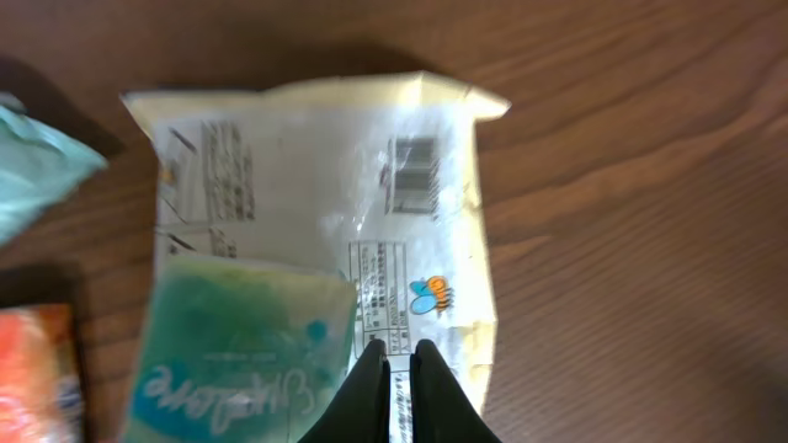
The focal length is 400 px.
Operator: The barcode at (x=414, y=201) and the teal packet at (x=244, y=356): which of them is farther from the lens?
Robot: the barcode
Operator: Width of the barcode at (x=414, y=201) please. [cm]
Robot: 1.3 cm
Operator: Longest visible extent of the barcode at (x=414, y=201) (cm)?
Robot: 2.4 cm
